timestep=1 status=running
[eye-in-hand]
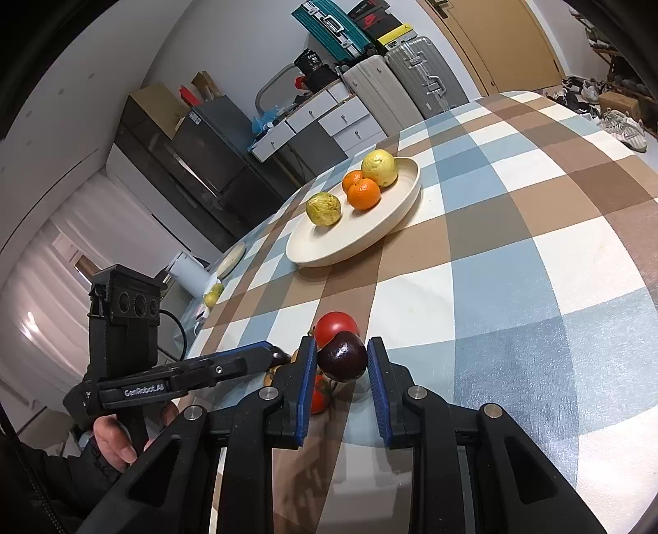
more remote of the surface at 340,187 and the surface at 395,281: surface at 340,187
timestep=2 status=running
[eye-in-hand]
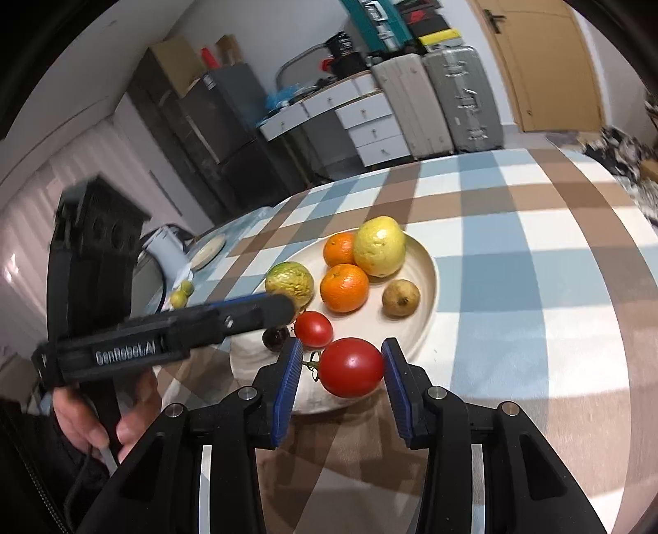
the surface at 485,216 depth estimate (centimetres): 23.0
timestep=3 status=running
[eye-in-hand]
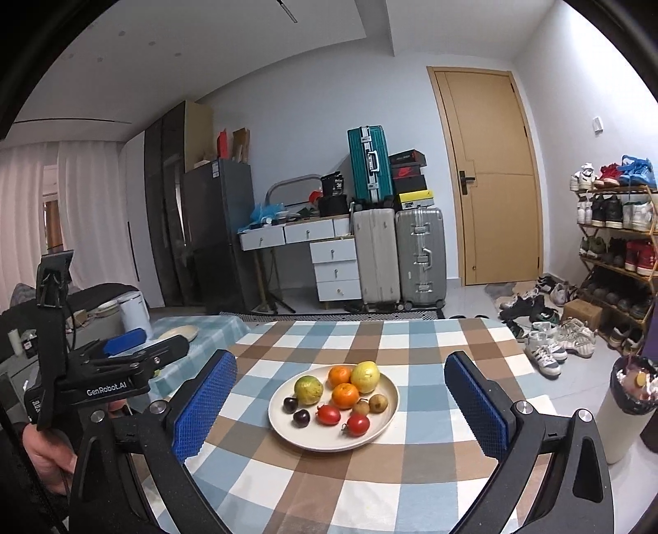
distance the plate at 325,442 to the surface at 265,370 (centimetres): 24.8
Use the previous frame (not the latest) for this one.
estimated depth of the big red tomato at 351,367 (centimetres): 10.6
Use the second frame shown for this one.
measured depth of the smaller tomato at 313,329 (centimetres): 19.2
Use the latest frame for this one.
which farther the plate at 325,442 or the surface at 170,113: surface at 170,113
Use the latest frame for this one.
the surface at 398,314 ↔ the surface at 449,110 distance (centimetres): 191.5
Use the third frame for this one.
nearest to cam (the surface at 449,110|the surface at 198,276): surface at 449,110
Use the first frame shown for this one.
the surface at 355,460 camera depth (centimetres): 11.9
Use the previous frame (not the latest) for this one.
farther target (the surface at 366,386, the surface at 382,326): surface at 382,326
